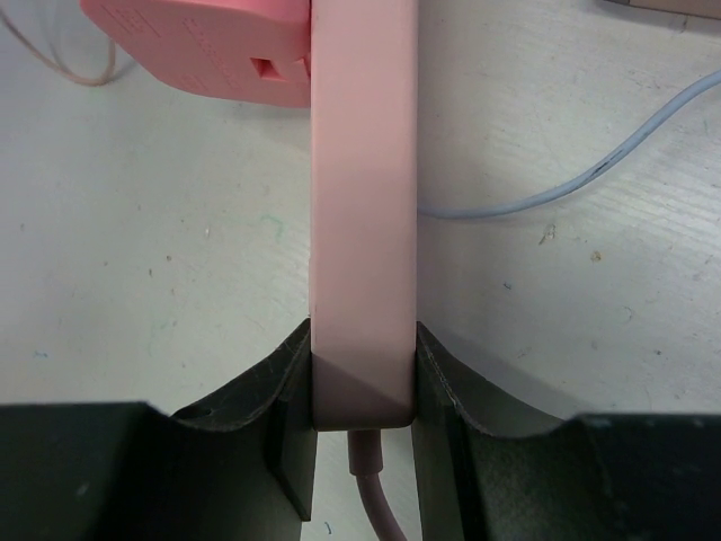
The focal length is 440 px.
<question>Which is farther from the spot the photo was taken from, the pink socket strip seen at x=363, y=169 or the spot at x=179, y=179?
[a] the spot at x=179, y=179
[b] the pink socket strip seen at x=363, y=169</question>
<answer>[a] the spot at x=179, y=179</answer>
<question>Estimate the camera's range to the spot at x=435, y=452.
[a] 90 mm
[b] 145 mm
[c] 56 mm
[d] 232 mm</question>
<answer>[a] 90 mm</answer>
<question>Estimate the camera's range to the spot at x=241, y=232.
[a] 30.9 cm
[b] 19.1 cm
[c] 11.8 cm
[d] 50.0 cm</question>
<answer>[b] 19.1 cm</answer>
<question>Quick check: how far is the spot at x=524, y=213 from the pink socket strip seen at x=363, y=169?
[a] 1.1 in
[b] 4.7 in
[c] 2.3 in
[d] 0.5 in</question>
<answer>[c] 2.3 in</answer>
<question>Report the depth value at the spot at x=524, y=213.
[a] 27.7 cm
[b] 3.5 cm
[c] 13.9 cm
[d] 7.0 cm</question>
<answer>[c] 13.9 cm</answer>
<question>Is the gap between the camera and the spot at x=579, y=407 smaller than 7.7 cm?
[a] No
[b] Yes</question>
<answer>[a] No</answer>
